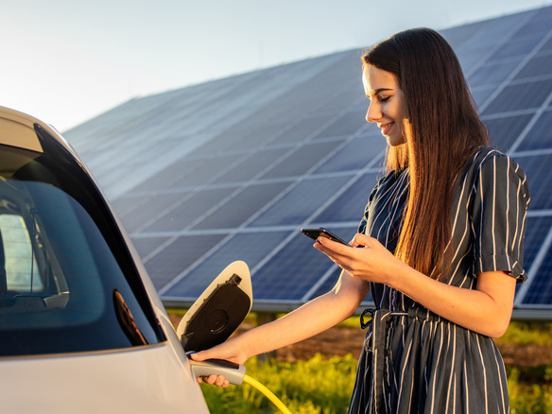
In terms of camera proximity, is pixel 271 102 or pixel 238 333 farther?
pixel 271 102

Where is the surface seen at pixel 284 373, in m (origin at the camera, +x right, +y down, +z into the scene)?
(0.07, 1.22, 5.12)

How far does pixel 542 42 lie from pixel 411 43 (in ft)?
27.8

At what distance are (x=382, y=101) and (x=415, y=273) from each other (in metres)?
0.61

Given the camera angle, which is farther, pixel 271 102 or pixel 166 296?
pixel 271 102

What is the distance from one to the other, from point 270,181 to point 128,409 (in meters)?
7.02

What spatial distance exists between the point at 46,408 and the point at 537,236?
5.03 m

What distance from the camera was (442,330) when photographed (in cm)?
183

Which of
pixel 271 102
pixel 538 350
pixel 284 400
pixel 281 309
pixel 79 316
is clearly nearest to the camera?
pixel 79 316

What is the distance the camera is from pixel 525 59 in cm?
923

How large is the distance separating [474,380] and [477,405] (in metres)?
0.06

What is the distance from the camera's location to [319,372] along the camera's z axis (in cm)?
494

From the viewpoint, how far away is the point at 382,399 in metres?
1.93

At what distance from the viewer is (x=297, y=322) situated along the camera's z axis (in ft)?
7.09

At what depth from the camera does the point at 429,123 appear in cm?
195

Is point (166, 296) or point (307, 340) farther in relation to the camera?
point (307, 340)

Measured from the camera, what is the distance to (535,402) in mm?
4266

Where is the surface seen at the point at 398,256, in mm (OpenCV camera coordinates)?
(339, 137, 1930)

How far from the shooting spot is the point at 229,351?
1961 millimetres

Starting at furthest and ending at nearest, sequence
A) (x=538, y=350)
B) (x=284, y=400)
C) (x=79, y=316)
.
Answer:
(x=538, y=350), (x=284, y=400), (x=79, y=316)

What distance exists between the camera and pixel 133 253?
1.58m

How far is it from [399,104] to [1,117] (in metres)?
1.08

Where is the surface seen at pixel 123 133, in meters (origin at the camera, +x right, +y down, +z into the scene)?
(-3.24, -1.56, 14.89)
